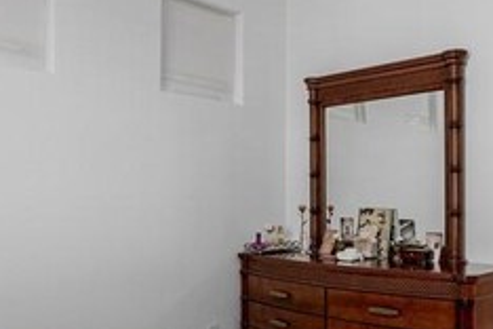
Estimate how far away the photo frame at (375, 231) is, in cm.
326.2
